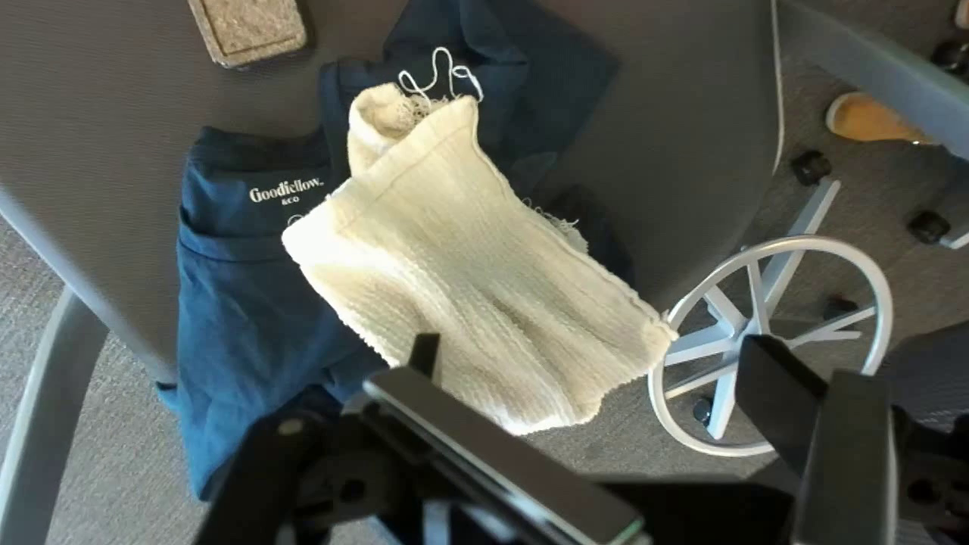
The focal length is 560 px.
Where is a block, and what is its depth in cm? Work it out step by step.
Pixel: (250, 29)
Edges: (201, 34), (308, 34)
Span in pixels = 308 - 201 = 107 px
Actual span: about 5.1 cm
Distance from the camera = focal length * actual span / span in pixels = 560 * 5.1 / 107 = 26.7 cm
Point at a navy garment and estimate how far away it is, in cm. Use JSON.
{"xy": [258, 303], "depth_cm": 31.5}
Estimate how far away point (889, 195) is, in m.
1.245
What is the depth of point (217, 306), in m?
0.308
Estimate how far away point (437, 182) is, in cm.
27.2
